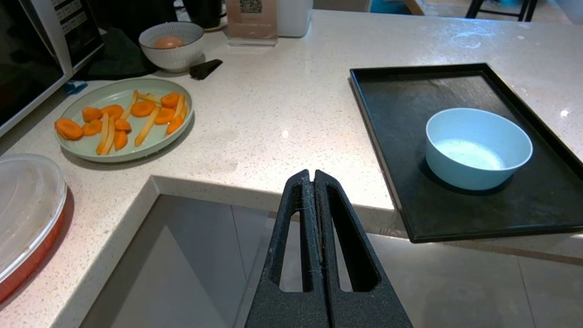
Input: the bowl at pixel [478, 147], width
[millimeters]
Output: 123 millimeters
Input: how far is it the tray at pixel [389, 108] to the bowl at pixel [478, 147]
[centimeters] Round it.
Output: 14 centimeters
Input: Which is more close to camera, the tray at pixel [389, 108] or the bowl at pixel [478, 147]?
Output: the bowl
